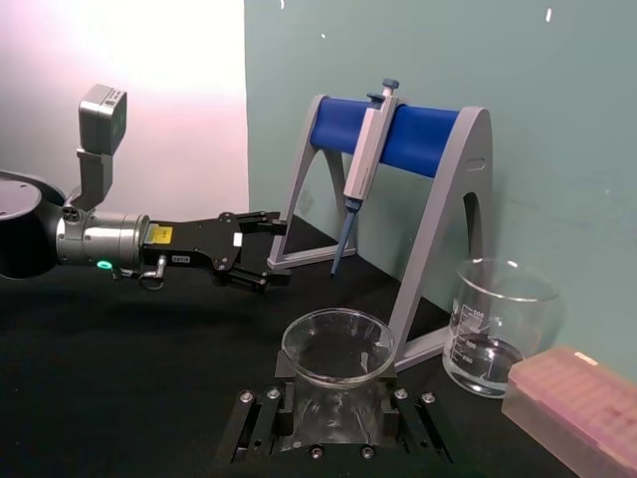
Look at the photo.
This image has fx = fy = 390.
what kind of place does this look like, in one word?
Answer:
lab
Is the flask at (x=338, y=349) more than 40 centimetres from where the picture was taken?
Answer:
no
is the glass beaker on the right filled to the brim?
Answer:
no, it's mostly empty
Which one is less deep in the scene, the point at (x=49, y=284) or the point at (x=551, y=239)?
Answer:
the point at (x=551, y=239)
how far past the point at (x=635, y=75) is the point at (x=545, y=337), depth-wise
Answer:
9.9 centimetres
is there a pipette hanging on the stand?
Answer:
yes, a pipette is hanging on the stand's blue bar.
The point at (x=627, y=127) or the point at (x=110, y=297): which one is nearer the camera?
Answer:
the point at (x=627, y=127)
